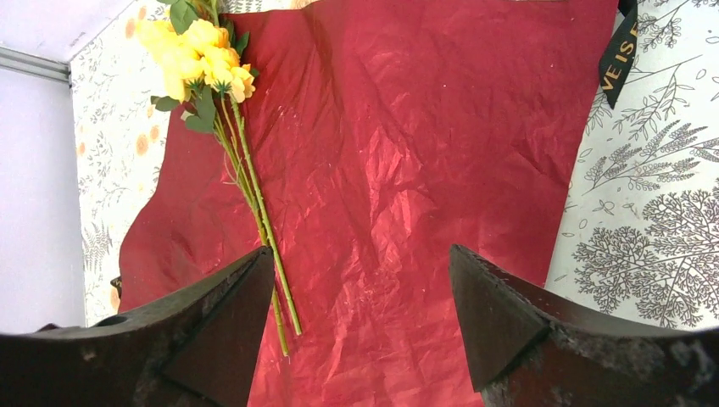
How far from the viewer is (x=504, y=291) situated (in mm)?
93

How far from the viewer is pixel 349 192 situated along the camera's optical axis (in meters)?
0.35

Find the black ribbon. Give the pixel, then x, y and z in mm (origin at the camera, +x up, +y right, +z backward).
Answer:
(621,51), at (102, 169, -237)

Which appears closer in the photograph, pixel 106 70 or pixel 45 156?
pixel 106 70

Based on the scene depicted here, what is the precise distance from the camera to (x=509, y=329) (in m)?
0.09

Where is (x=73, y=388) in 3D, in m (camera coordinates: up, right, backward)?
(-0.026, -0.041, -0.052)

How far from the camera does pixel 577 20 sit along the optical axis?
256 mm

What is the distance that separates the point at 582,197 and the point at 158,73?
1.935 ft

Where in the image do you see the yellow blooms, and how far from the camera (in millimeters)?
[199, 51], 404 millimeters

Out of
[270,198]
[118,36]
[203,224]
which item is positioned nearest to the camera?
[270,198]

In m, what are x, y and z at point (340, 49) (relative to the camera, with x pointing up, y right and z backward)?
(0.146, -0.021, -0.337)

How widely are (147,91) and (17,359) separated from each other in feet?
2.08

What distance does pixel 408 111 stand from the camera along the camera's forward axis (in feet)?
1.02

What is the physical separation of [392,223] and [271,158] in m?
0.17

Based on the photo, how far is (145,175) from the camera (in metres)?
0.57

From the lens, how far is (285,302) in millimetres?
403

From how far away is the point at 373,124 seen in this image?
32.5 cm

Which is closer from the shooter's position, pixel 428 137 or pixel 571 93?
pixel 571 93

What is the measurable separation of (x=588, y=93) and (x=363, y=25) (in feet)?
0.63
